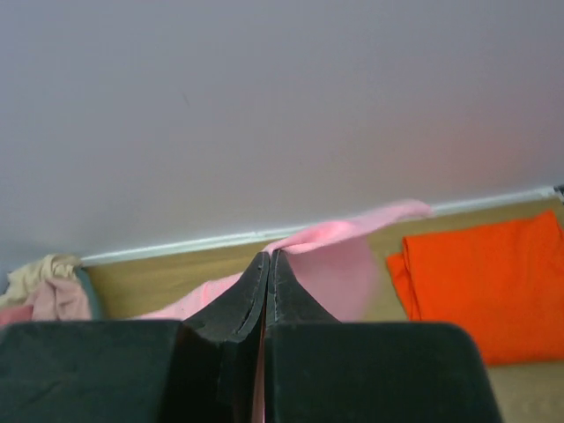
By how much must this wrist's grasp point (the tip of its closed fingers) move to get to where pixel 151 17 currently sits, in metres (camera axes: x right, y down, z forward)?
(-0.125, -0.212, 0.189)

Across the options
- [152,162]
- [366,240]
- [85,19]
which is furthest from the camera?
[366,240]

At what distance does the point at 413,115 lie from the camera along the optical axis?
1.460 feet

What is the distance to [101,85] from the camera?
1.316ft

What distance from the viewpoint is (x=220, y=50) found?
1.206ft

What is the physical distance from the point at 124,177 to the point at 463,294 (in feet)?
1.786

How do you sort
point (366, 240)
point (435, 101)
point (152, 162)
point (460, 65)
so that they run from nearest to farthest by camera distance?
point (460, 65), point (435, 101), point (152, 162), point (366, 240)

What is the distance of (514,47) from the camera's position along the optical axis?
0.368 meters

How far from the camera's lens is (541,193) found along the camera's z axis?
591 millimetres

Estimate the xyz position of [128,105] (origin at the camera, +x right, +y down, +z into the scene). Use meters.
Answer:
(-0.192, -0.134, 0.426)

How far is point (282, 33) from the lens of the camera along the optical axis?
0.353 meters

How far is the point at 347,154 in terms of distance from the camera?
0.508m

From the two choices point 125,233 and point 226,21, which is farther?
point 125,233

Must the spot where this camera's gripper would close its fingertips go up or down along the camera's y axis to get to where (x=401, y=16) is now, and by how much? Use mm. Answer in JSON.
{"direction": "up", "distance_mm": 214}

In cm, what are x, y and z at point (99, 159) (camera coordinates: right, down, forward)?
(-26.9, -8.0, 50.5)

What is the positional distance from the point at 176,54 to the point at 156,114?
0.305 ft

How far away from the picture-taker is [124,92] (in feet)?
1.340

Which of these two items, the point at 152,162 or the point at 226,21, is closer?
the point at 226,21

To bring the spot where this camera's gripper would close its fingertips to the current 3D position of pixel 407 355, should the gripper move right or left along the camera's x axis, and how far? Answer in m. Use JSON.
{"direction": "right", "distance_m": 0.017}

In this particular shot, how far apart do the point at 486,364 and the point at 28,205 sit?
765mm

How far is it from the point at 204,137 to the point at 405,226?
15.10 inches

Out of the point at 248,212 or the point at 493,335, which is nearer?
the point at 493,335

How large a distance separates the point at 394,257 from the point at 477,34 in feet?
1.144

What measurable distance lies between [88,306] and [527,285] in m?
0.717

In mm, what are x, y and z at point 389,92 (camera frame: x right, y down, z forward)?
(126, -146, 415)

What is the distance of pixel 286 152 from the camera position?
0.500m

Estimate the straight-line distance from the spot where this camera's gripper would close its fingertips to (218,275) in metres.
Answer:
0.545
